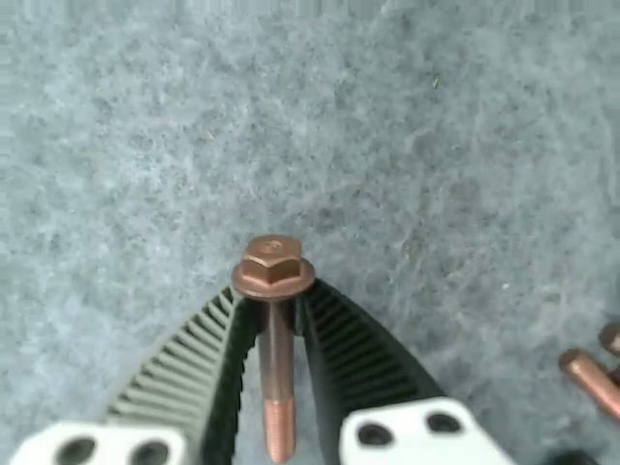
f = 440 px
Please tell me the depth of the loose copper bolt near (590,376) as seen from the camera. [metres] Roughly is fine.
0.14 metres.
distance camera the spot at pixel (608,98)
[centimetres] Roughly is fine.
15 centimetres.
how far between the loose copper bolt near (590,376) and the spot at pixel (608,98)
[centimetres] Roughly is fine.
9 centimetres.
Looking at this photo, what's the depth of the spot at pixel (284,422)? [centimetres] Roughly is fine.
13 centimetres.
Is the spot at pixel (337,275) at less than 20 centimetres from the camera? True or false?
True.
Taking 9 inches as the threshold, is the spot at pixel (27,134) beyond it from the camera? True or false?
False.
